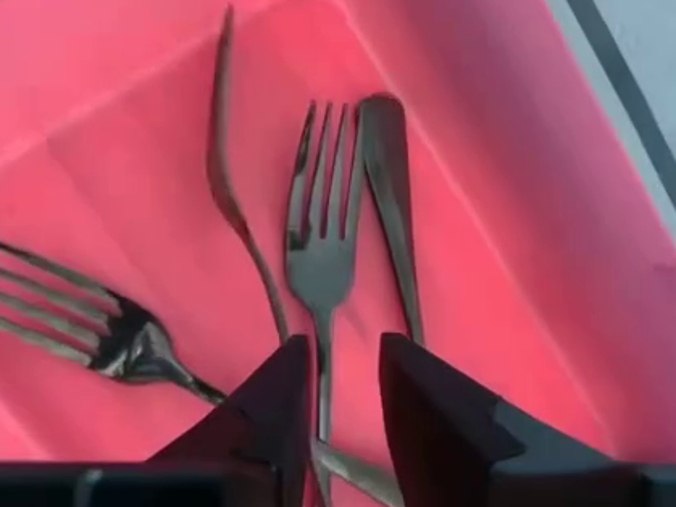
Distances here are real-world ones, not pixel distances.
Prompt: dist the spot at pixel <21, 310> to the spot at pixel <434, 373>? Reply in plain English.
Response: distance from the spot at pixel <21, 310> to the spot at pixel <434, 373> is roughly 129 mm

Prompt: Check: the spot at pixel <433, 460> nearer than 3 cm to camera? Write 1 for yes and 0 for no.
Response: 0

